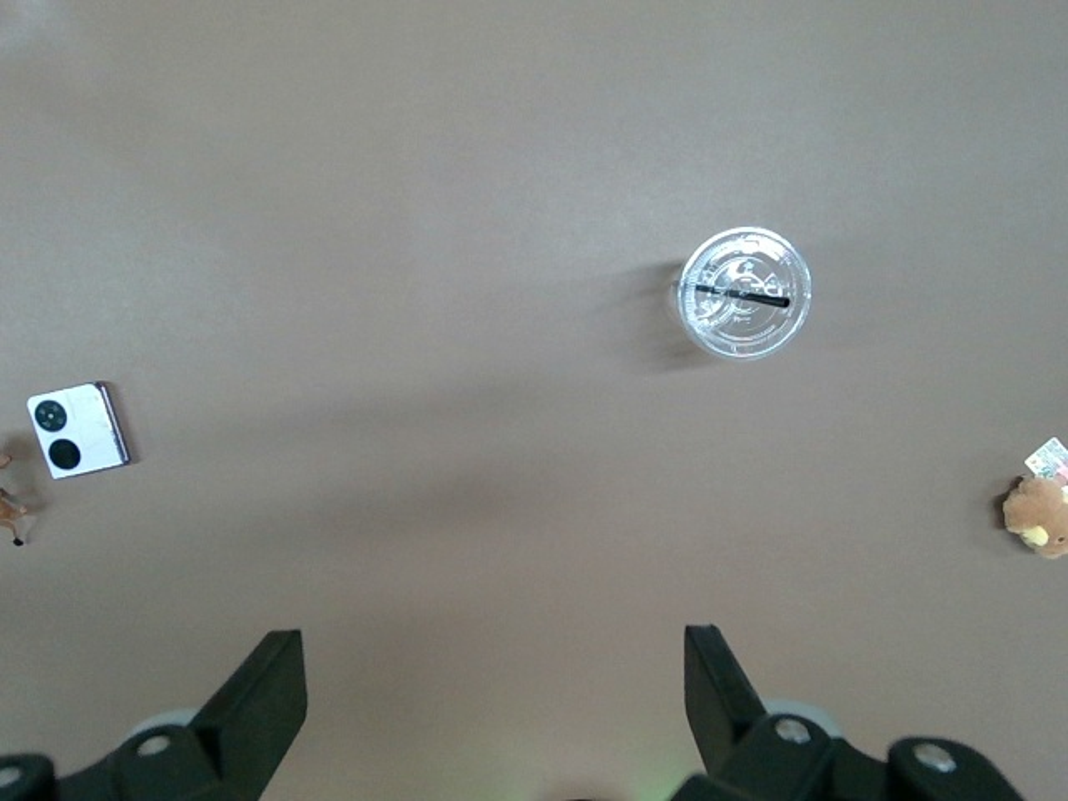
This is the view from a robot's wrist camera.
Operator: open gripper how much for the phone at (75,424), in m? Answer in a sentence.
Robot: The real width of the phone at (75,424) is roughly 0.080 m.
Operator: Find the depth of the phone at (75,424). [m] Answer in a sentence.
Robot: The range from the camera to the phone at (75,424) is 0.628 m.
